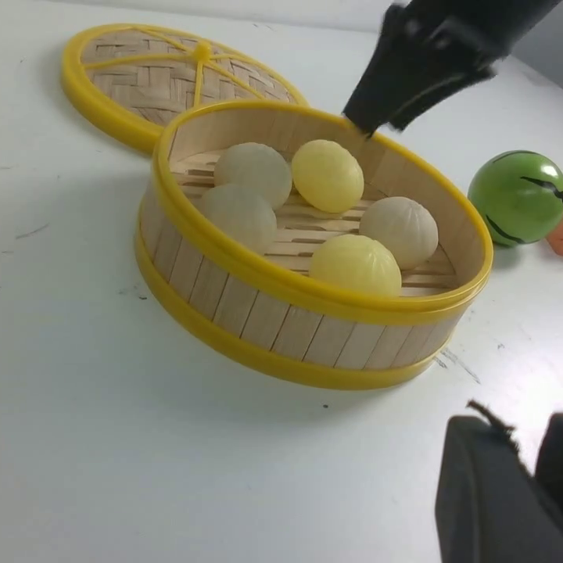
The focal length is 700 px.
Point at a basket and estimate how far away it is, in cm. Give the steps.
Pixel: (320, 335)
Edge pixels: (151, 179), (461, 315)
Size in pixels = sqrt((461 - 151)^2 + (315 - 179)^2) = 339 px
Real size: about 19.3 cm
Depth = focal length * real size / size in pixels = 700 * 19.3 / 339 = 39.9 cm
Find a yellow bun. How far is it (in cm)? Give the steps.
Pixel: (328, 174)
Edge pixels: (299, 148), (355, 204)
Size in pixels = sqrt((355 - 299)^2 + (204 - 148)^2) = 79 px
Real size: about 5.6 cm
Depth = focal length * real size / size in pixels = 700 * 5.6 / 79 = 49.6 cm
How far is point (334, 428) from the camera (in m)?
0.38
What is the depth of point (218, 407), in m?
0.37
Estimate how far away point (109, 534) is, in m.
0.30
